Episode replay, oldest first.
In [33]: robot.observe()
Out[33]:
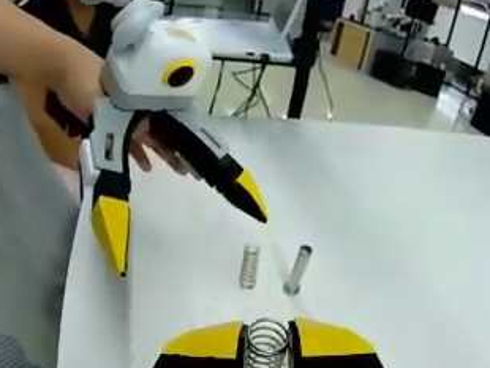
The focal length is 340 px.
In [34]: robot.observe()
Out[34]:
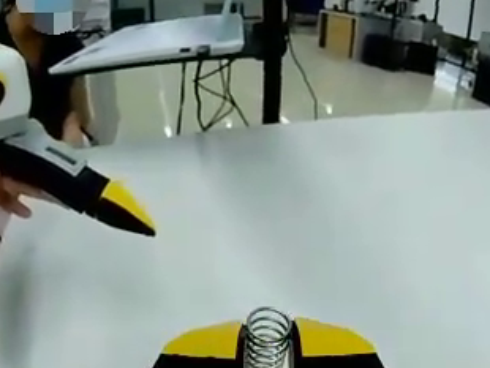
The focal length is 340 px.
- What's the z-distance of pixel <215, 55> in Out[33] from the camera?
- Depth: 535 millimeters.
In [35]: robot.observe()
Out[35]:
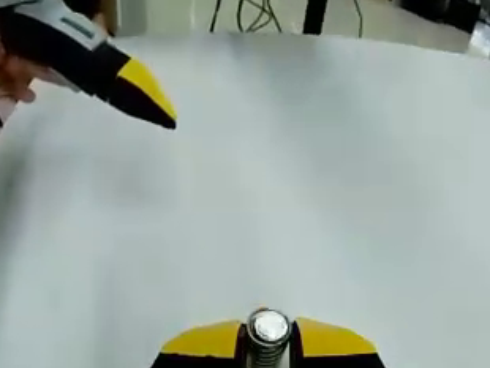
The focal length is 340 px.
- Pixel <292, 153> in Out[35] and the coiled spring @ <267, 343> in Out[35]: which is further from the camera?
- Pixel <292, 153> in Out[35], it's more distant.
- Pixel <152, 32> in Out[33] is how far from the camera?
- 222 millimeters or so.
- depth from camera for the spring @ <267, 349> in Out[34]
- Maybe 113 millimeters.
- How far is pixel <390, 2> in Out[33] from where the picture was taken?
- Estimated at 4957 millimeters.
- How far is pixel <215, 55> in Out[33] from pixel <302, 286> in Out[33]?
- My estimate is 397 millimeters.
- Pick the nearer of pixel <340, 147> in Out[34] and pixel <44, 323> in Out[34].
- Pixel <44, 323> in Out[34] is in front.
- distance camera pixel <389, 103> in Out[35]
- 340 millimeters or so.
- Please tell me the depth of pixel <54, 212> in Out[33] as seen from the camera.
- 328 millimeters, roughly.
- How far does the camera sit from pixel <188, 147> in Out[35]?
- It's roughly 256 millimeters from the lens.
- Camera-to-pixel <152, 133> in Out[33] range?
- Maybe 296 millimeters.
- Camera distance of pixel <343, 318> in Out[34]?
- 235 millimeters.
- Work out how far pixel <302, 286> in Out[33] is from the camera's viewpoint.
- Somewhere near 325 millimeters.
